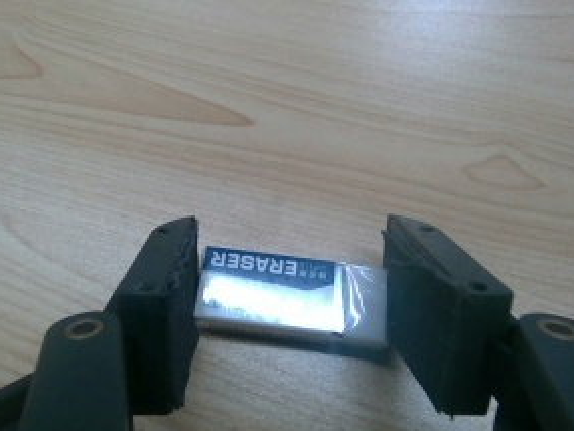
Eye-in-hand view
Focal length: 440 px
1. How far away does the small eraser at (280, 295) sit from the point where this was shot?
8.7 cm.
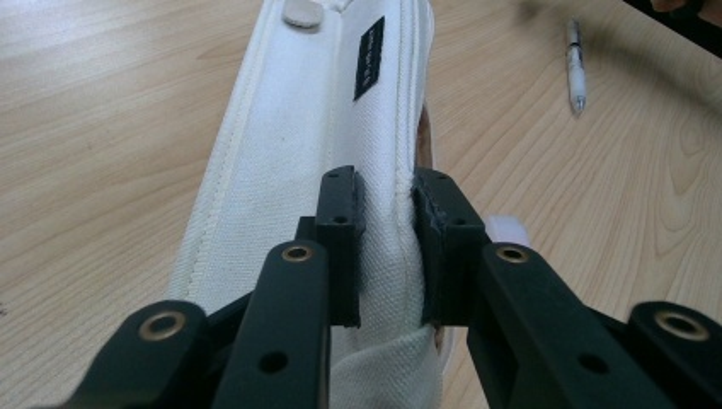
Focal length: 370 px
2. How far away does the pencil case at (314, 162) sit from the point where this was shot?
18.9 cm.
